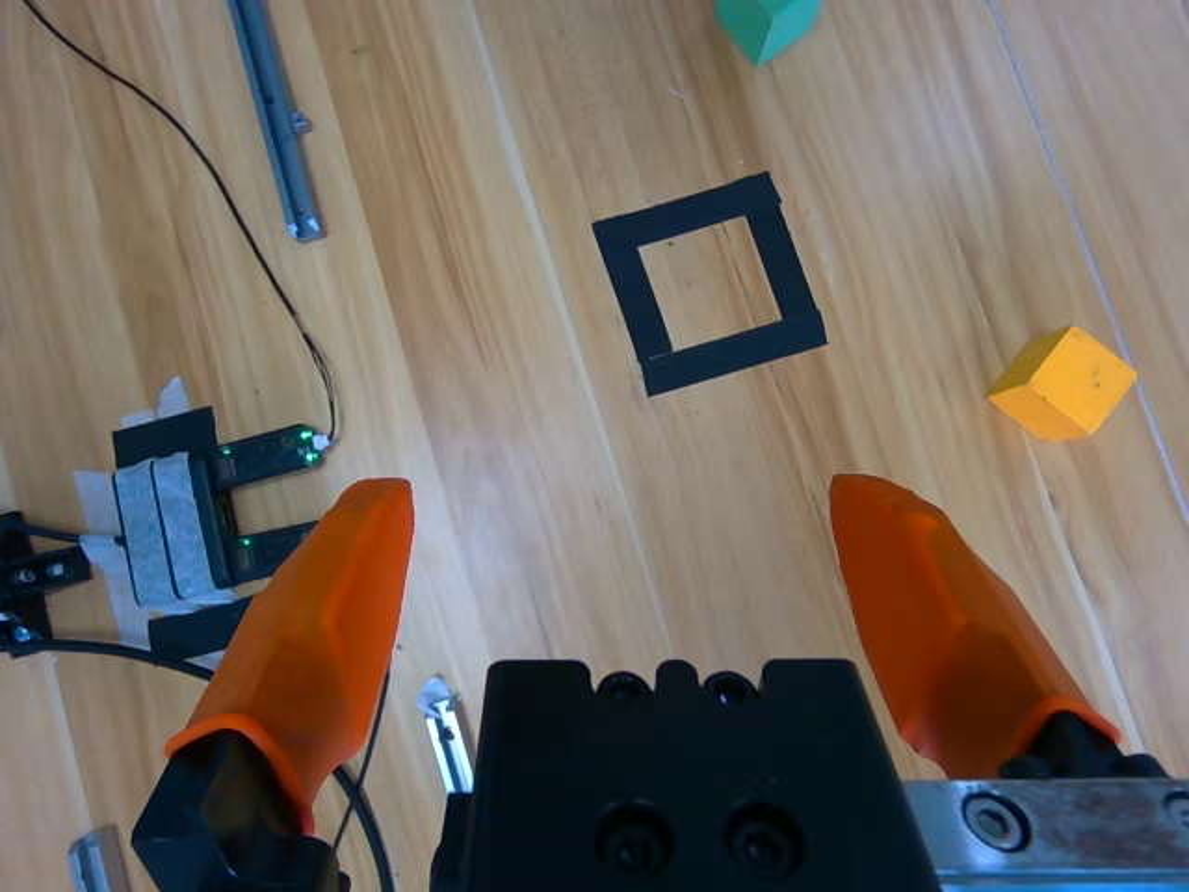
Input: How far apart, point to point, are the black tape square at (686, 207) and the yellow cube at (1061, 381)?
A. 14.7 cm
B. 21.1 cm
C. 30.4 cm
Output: B
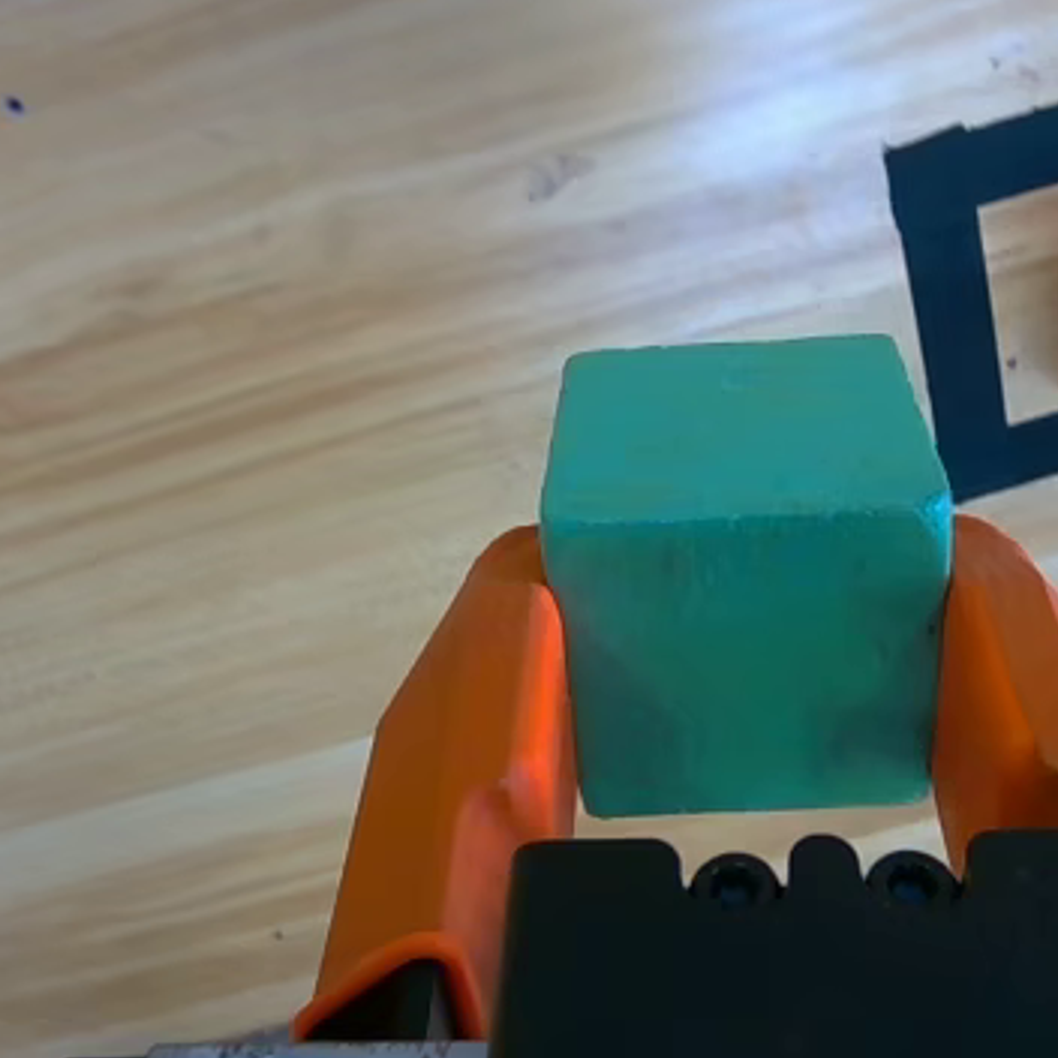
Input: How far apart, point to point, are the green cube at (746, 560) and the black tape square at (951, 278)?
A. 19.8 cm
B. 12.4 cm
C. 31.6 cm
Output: A
